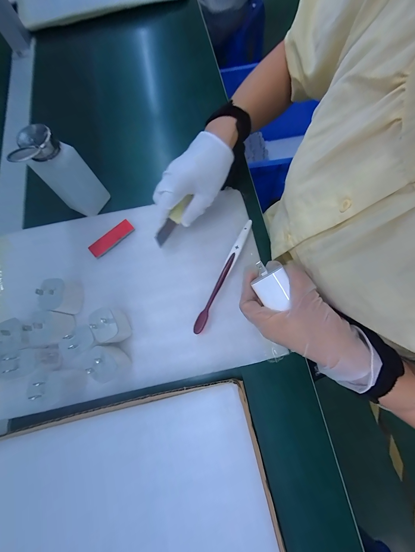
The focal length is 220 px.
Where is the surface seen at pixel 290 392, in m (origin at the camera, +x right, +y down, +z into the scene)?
(0.108, 0.152, 0.289)

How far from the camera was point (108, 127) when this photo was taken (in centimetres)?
79.3

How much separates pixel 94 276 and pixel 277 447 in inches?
13.36

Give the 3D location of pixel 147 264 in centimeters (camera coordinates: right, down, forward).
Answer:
(-9.1, -1.7, 33.7)

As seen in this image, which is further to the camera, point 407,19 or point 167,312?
point 167,312

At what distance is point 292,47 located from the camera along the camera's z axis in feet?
0.912

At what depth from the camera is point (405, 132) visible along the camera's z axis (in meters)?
0.158

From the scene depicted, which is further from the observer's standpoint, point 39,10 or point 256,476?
point 39,10

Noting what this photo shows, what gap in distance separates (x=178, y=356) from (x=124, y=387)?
8.1 centimetres

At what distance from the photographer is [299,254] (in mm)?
264

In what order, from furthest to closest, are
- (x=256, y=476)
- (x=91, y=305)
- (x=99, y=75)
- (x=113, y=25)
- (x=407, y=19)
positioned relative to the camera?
(x=99, y=75) → (x=113, y=25) → (x=91, y=305) → (x=256, y=476) → (x=407, y=19)

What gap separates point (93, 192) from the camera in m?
0.369

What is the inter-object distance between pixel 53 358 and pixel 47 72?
65.3cm

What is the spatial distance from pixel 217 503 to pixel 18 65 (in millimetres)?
905

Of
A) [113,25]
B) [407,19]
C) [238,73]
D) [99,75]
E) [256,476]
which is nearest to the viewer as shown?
[407,19]

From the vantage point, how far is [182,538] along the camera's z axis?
242 mm

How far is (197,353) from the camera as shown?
294mm

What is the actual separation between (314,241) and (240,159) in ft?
0.718

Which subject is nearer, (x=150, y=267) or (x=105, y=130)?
(x=150, y=267)

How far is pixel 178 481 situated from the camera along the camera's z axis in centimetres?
25.9

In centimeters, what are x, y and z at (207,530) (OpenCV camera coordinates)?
(0.0, 28.0, 24.2)

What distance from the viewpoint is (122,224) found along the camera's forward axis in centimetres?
35.2

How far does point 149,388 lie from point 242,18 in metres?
1.422
